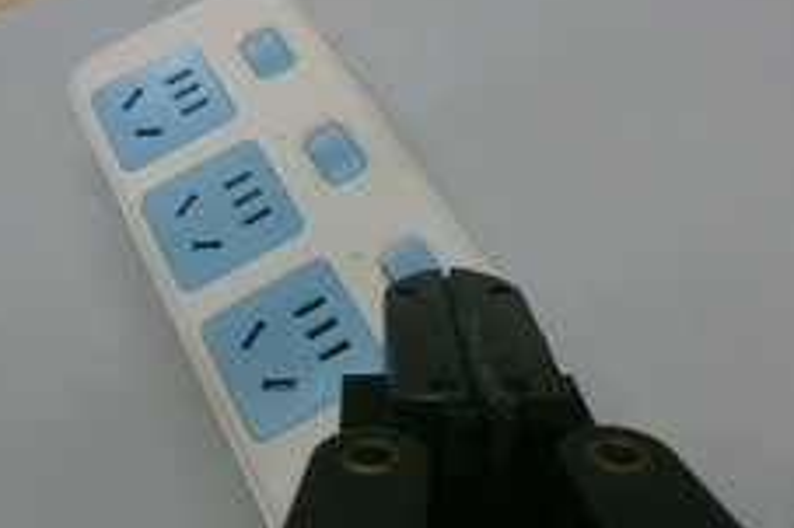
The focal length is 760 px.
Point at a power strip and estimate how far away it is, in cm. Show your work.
Location: (285, 211)
Edges: (167, 300), (417, 174)
Span in pixels = sqrt((417 - 167)^2 + (300 - 174)^2) = 280 px
Physical span: about 6.8 cm
Depth = focal length * physical span / span in pixels = 760 * 6.8 / 280 = 18.5 cm
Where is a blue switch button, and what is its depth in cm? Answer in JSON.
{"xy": [330, 145], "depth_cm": 19.6}
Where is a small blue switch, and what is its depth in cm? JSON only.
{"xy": [403, 253], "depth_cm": 17.9}
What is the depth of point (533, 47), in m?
0.240
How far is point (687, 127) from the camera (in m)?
0.220
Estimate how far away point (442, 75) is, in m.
0.240
